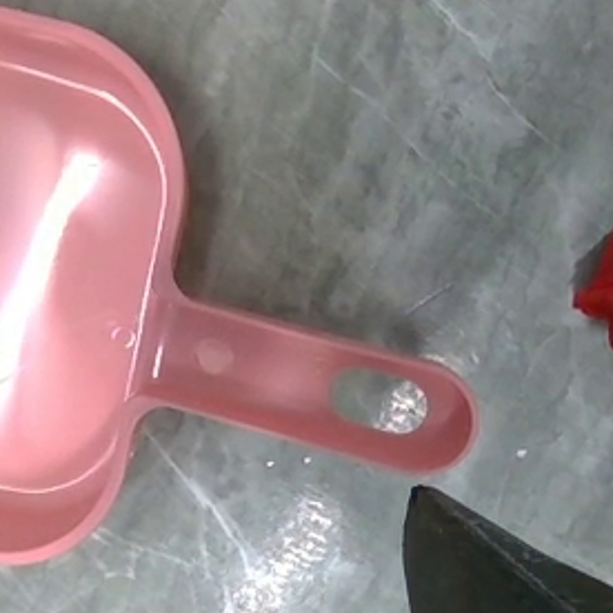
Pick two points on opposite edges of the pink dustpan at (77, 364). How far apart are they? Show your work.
Real size ≈ 12.7 cm
Edge pixels: (33, 563), (144, 74)
Size in pixels = √((144 − 33)² + (563 − 74)²) = 501 px
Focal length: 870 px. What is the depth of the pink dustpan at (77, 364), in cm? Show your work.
Distance = focal length × real size / size in pixels = 870 × 12.7 / 501 = 22.1 cm
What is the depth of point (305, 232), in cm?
23.5
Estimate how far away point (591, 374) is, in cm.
23.8
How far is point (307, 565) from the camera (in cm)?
25.7
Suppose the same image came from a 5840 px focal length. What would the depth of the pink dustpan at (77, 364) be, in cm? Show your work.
Distance = focal length × real size / size in pixels = 5840 × 12.7 / 501 = 148.0 cm
